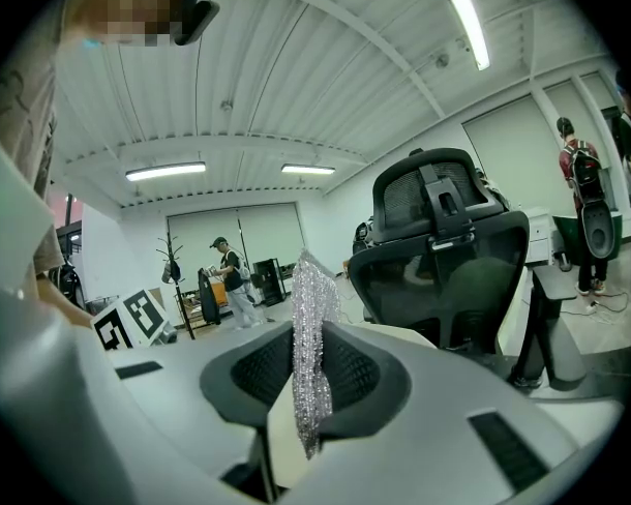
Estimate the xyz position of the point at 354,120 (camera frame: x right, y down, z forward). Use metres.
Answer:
(0.641, -2.120, 2.012)

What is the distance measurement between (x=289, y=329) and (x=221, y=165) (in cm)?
325.3

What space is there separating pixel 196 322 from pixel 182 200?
277.6cm

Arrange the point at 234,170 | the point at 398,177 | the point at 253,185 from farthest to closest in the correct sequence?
the point at 253,185
the point at 234,170
the point at 398,177

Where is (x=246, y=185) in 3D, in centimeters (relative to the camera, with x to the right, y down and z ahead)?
(-168.5, -162.9, 343.5)

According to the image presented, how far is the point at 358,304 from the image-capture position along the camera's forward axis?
249.2 centimetres

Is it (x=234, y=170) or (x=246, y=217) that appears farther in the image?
(x=246, y=217)

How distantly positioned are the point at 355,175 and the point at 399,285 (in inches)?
162.50

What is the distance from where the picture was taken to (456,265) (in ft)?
0.981

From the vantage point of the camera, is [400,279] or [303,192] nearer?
[400,279]

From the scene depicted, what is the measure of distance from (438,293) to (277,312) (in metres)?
3.135

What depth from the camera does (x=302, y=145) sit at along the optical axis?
93.28 inches

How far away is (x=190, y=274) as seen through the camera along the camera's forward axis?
309.9 centimetres

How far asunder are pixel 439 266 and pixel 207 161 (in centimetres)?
321.6

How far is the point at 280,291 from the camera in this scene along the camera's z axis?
3.780m

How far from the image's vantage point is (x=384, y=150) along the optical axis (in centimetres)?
283.5

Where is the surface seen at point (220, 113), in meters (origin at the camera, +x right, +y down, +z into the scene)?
(-1.146, -1.683, 1.305)

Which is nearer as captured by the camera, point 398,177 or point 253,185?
point 398,177

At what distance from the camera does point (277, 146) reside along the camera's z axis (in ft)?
6.992

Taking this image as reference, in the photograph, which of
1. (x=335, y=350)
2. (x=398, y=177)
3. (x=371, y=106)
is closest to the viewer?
(x=335, y=350)

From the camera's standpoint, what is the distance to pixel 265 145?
202.4 cm

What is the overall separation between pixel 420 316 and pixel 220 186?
4.049 meters

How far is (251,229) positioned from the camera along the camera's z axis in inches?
155.70
